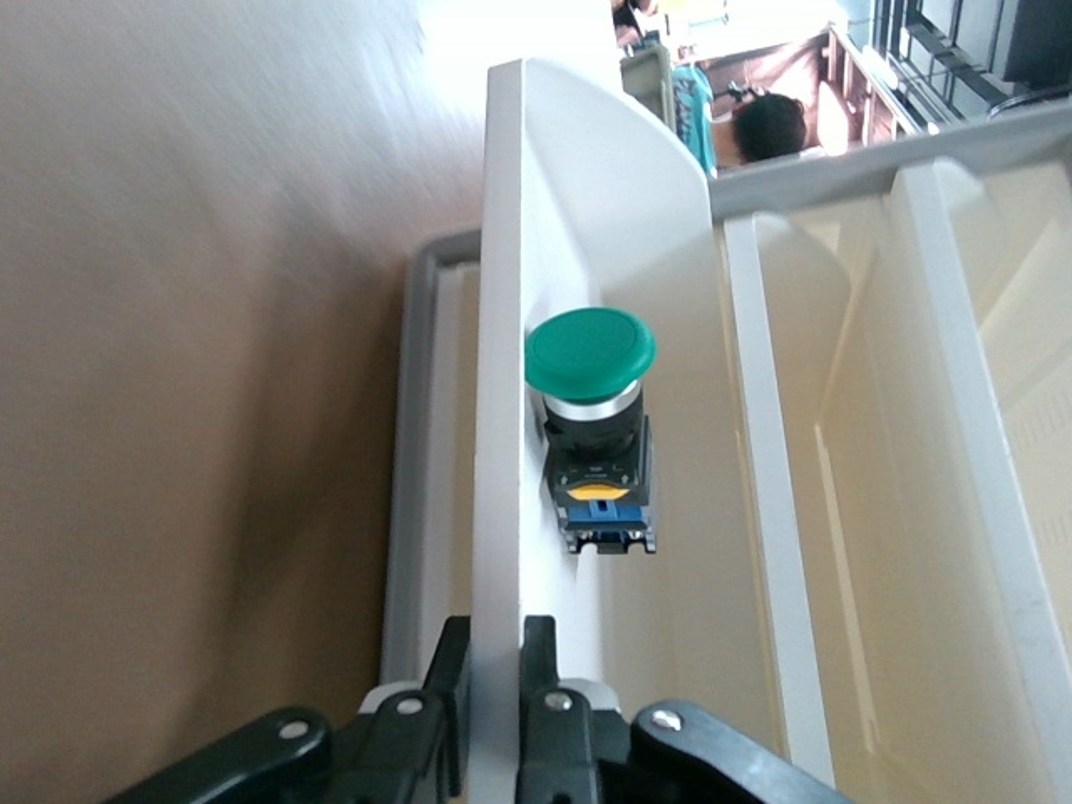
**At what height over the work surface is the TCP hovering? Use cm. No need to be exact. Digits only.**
8

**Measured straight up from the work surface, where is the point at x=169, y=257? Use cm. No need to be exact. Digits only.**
0

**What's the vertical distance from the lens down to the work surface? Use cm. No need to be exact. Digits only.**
14

